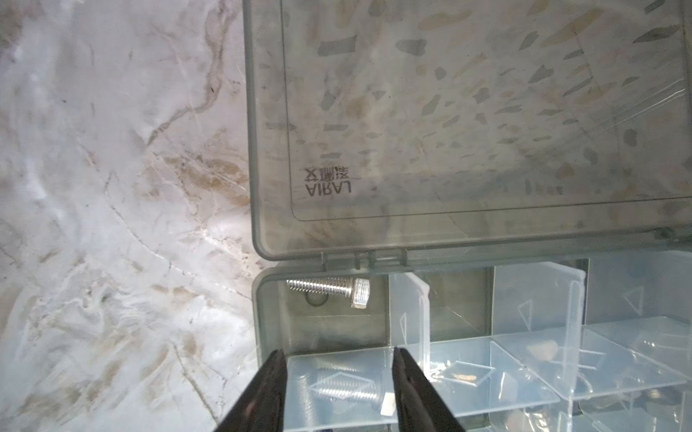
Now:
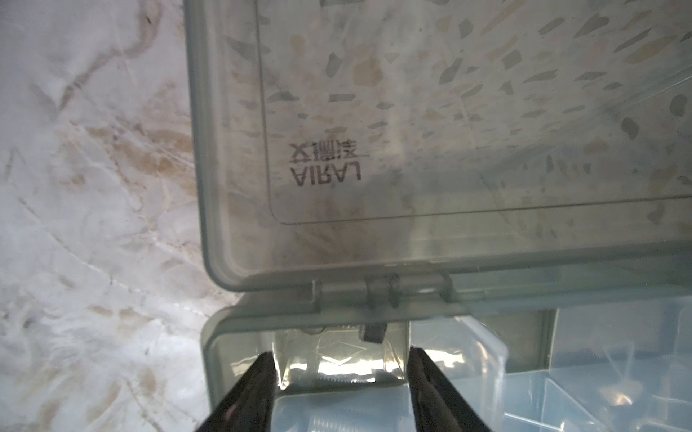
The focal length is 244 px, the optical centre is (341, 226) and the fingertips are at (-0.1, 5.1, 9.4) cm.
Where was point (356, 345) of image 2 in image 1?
[348, 315]
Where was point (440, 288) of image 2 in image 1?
[399, 257]
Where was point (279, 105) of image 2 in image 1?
[298, 143]
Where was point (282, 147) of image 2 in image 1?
[300, 170]
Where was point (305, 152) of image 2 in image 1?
[315, 174]
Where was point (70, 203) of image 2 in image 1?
[147, 209]
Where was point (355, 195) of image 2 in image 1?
[348, 203]
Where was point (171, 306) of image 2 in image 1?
[212, 285]
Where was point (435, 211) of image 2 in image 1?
[403, 213]
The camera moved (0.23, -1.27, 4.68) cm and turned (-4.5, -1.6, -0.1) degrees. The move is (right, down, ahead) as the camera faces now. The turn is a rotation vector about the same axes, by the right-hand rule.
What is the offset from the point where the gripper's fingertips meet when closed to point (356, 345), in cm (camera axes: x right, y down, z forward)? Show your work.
In image 1: (348, 315)
Lens distortion: small
Without the rotation = (348, 315) rotated by (4.5, 1.6, 0.1) degrees = (354, 294)
Disparity in y = 294 − 345 = -51 px
Pixels from centre = 294 − 226 = 68 px
Depth = (focal length × move down − pixels from centre × move ahead) ÷ disparity = (244 × (-1.27) − 68 × 4.68) ÷ (-51) = (-309.88 − 318.24) ÷ (-51) = -628.12 ÷ (-51) = 12.3 cm
Right of the camera ≈ 0.8 cm
Down from the camera ≈ 5.6 cm
Offset = (right, down, depth) − fingertips = (0.8, 5.6, 12.3) − (-0.1, 5.1, 9.4) = (0.9, 0.5, 2.9) cm
Would closing now pinch that exact spot? no
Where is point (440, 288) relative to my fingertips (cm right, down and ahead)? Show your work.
In image 1: (399, 257)
Lens distortion: small
Without the rotation = (399, 257) rotated by (4.5, 1.6, 0.1) degrees = (406, 238)
Disparity in y = 238 − 288 = -50 px
Pixels from centre = 238 − 226 = 12 px
Depth = (focal length × move down − pixels from centre × move ahead) ÷ disparity = (244 × (-1.27) − 12 × 4.68) ÷ (-50) = (-309.88 − 56.16) ÷ (-50) = -366.04 ÷ (-50) = 7.3 cm
Right of the camera ≈ 3.0 cm
Down from the camera ≈ 1.7 cm
Offset = (right, down, depth) − fingertips = (3.0, 1.7, 7.3) − (-0.1, 5.1, 9.4) = (3.1, -3.4, -2.1) cm
Would closing now pinch that exact spot? no
